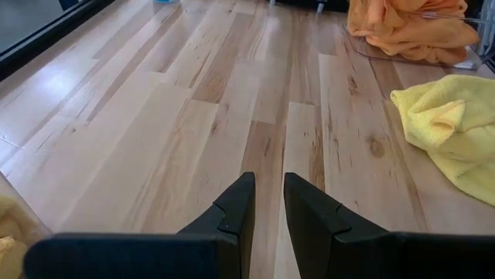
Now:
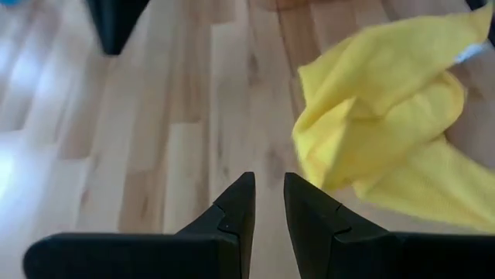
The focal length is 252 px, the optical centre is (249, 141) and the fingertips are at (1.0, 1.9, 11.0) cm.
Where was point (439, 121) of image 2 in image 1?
out of view
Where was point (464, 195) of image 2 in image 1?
out of view
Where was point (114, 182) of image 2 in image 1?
[241, 125]
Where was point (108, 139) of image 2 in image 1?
[236, 96]
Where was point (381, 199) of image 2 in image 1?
[467, 184]
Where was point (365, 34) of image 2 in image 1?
[452, 75]
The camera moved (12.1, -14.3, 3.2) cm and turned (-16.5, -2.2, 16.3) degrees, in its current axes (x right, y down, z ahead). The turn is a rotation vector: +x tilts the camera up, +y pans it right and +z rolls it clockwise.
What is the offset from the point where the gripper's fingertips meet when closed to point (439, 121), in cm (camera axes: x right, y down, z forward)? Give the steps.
Match in image 1: out of view, so can't triangulate
Depth ≈ 22.1 cm
Right of the camera ≈ 17.0 cm
Down from the camera ≈ -1.8 cm
Offset = (right, down, depth) - fingertips = (17.0, -1.8, 22.1) - (1.0, 1.9, 11.0) = (16.0, -3.7, 11.1) cm
Would the fingertips close on that exact spot? no
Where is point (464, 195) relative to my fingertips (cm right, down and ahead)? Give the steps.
Match in image 1: out of view, so can't triangulate
Depth ≈ 19.9 cm
Right of the camera ≈ 17.3 cm
Down from the camera ≈ 4.3 cm
Offset = (right, down, depth) - fingertips = (17.3, 4.3, 19.9) - (1.0, 1.9, 11.0) = (16.3, 2.4, 8.9) cm
Would the fingertips close on that exact spot? no
